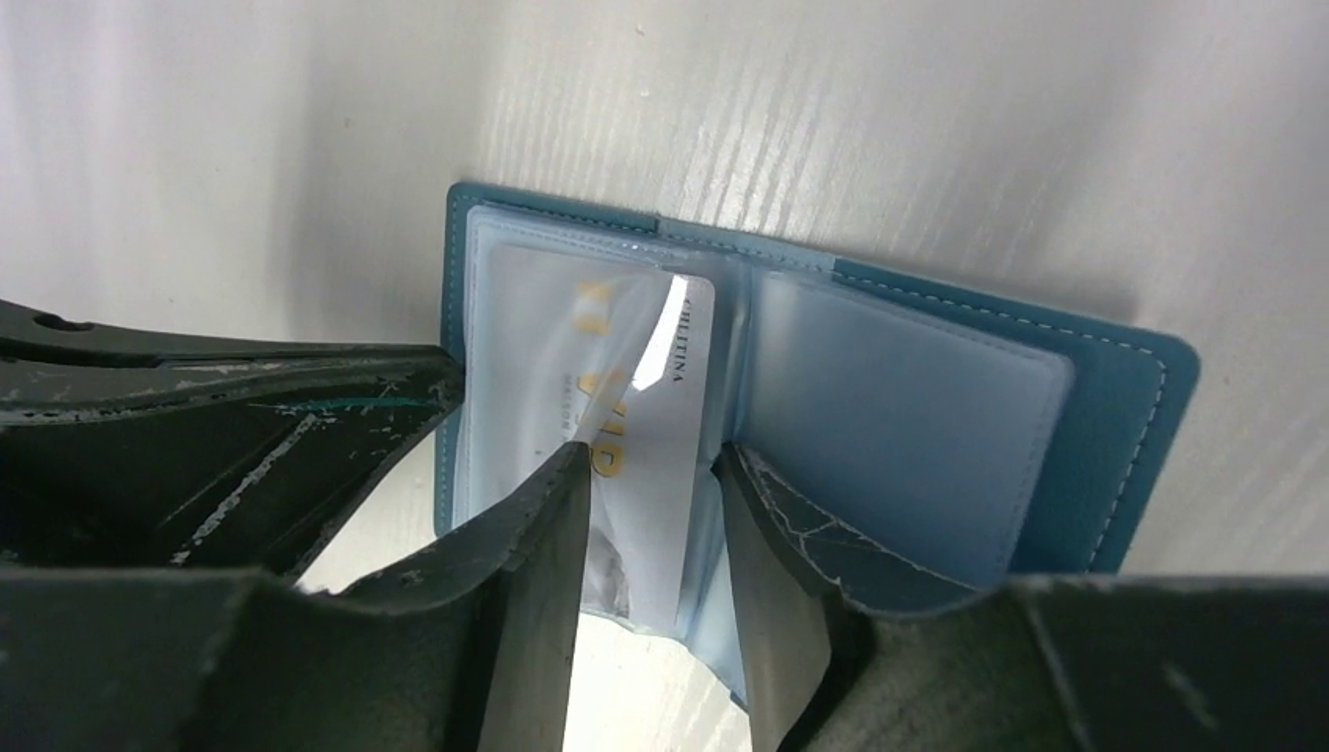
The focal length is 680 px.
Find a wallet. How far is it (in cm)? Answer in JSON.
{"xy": [953, 414], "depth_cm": 13.0}
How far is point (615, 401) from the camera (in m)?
0.154
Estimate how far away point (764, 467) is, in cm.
12.6
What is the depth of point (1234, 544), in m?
0.119
